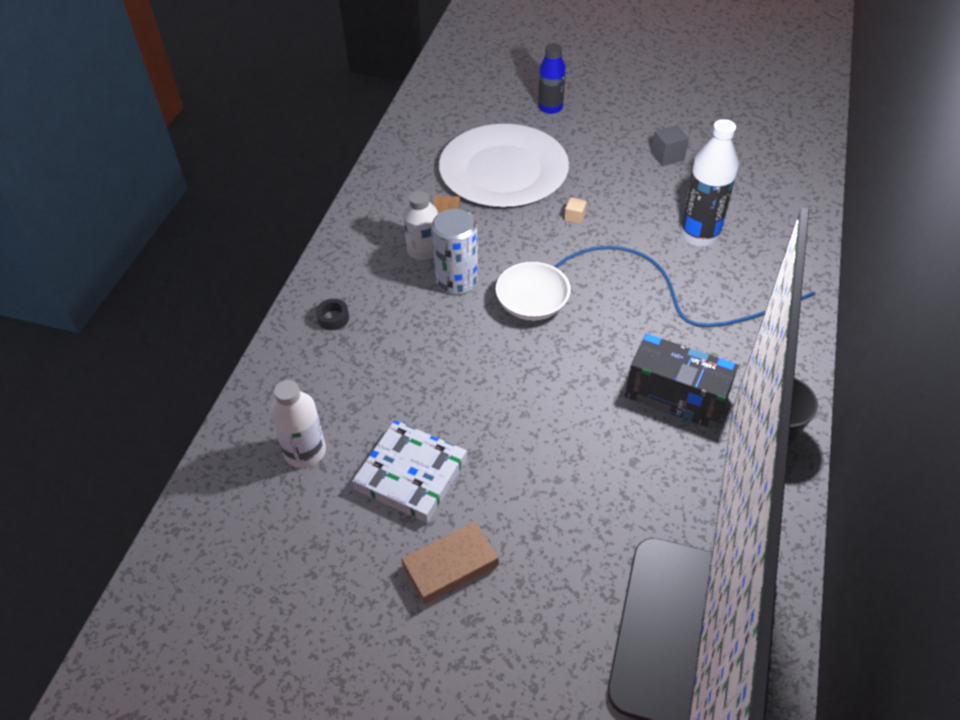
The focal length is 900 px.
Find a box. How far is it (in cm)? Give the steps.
Position in the image: (449, 562)
Endpoints: (412, 581), (487, 541)
Span in the image = √((487 - 412)² + (581 - 541)²) = 85 px
Actual span ≈ 10.2 cm
Depth = focal length × actual span / span in the image = 900 × 10.2 / 85 = 108.0 cm
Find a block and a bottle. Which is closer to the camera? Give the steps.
Block: pixel (669, 145), depth ≈ 154.0 cm
Bottle: pixel (710, 187), depth ≈ 135.3 cm
Depths: 135.3 < 154.0
Answer: bottle
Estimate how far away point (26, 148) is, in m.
2.23
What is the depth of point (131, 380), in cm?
247.7
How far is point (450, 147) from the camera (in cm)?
159.3
